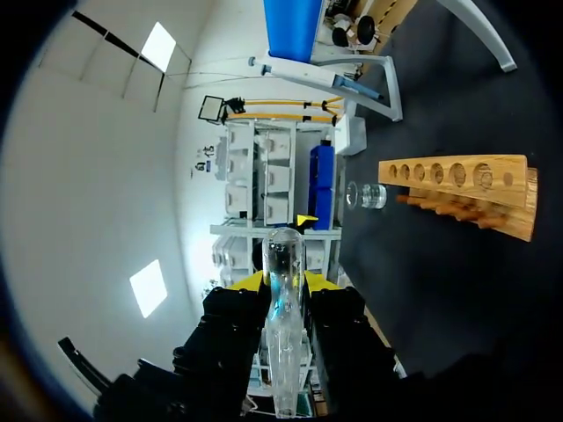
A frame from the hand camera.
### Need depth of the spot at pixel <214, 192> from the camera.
239.0 cm

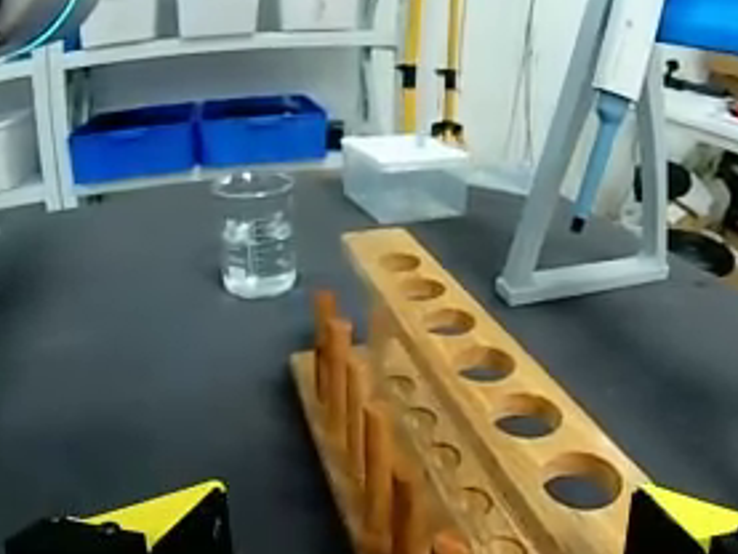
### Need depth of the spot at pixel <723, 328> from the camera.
36.6 cm

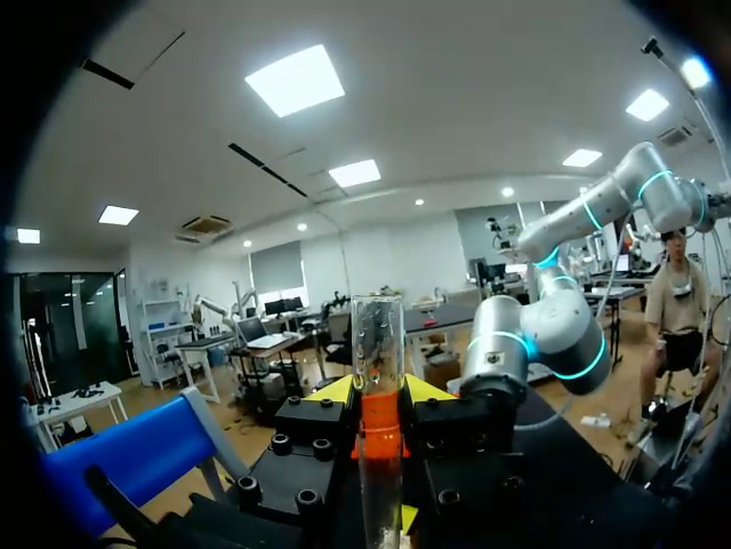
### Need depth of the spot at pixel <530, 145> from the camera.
240.2 cm

